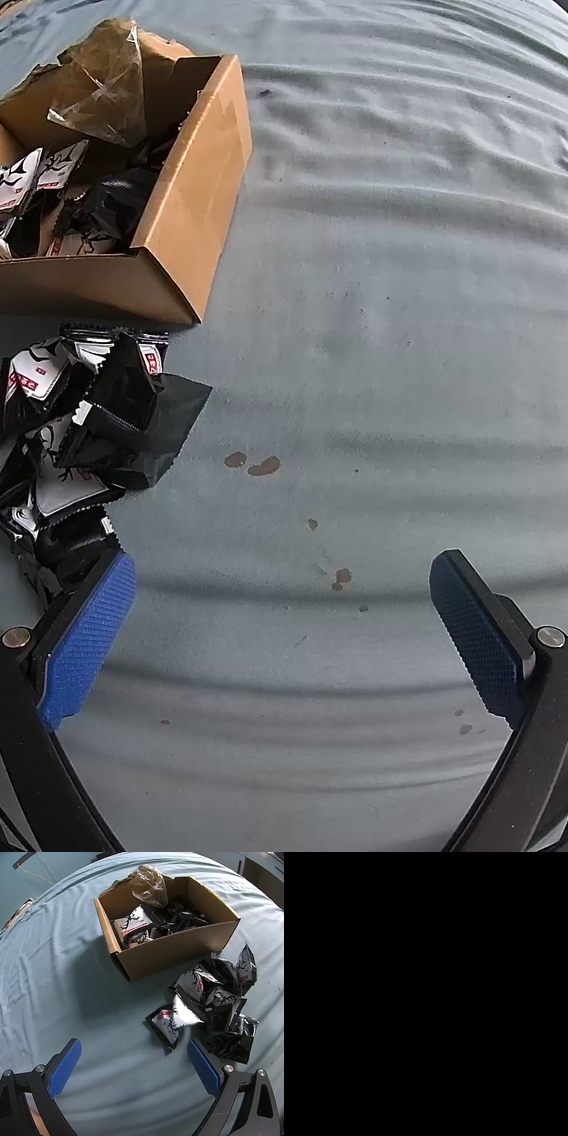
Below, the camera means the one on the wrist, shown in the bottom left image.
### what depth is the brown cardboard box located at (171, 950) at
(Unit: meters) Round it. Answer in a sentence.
The brown cardboard box located at (171, 950) lies at roughly 0.15 m from the camera.

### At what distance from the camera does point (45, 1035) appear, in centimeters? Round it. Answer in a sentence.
From where the picture was taken, point (45, 1035) is about 19 cm away.

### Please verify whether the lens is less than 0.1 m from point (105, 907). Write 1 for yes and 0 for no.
0

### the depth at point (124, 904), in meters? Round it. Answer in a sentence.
In camera coordinates, point (124, 904) has a depth of 0.19 m.

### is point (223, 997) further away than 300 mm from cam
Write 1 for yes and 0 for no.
0

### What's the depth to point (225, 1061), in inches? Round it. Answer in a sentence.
Point (225, 1061) appears at a camera distance of 6 in.

